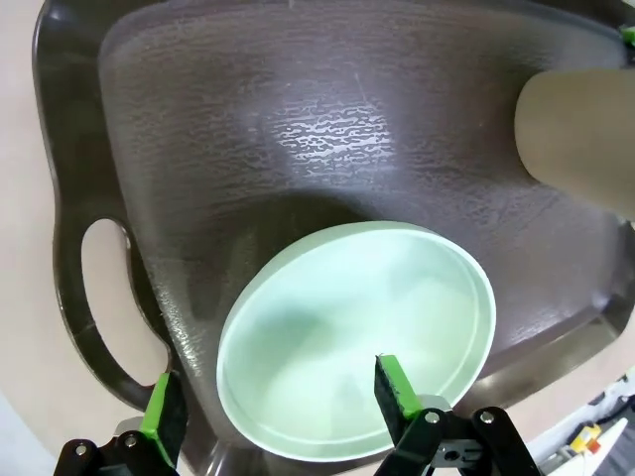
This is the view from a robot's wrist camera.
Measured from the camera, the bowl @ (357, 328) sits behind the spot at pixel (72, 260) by 51 millimeters.
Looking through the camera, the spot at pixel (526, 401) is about 278 millimeters away.
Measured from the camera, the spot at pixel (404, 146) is 157 millimeters away.
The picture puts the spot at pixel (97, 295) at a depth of 148 millimeters.
